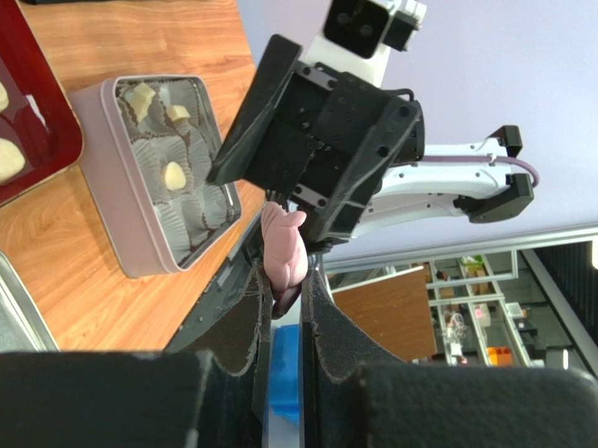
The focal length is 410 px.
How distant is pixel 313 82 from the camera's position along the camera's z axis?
0.282 metres

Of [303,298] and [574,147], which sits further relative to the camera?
[574,147]

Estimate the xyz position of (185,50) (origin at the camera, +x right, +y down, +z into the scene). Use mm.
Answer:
(-160, -246, 569)

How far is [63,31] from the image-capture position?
35.5 cm

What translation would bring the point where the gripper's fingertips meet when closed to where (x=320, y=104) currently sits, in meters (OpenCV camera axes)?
(0.019, -0.104, 0.136)

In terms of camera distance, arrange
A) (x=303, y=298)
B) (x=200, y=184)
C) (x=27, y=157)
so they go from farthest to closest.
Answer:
1. (x=200, y=184)
2. (x=27, y=157)
3. (x=303, y=298)

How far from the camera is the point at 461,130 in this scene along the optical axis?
0.861 m

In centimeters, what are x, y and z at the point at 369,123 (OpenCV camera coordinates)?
(4.8, -6.8, 27.6)

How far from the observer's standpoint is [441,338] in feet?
15.482

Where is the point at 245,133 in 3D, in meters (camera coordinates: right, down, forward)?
(-0.032, -0.054, 0.242)

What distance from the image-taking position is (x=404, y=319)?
270.9 cm

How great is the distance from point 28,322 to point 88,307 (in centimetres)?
5.9

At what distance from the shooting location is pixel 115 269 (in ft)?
1.222

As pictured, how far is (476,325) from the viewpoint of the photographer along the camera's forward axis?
4535 millimetres

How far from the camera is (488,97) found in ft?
2.703

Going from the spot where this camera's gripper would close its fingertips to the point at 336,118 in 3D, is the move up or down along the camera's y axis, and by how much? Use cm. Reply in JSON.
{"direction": "up", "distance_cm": 9.3}

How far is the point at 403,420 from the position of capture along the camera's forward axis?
30 millimetres

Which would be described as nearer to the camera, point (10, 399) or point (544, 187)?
point (10, 399)

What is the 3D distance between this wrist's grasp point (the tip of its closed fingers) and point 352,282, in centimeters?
283.4

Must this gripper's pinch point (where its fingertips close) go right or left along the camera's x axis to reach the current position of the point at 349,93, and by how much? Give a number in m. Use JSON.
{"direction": "right", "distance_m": 0.039}

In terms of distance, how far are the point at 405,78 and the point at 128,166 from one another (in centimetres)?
66.1

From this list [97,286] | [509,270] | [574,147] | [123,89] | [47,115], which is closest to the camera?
[47,115]

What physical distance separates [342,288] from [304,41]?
2076 millimetres

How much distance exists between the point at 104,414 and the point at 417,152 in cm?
35.9

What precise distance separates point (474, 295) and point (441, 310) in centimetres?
42.2

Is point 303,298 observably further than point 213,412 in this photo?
Yes

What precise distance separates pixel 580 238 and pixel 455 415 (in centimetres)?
107.0
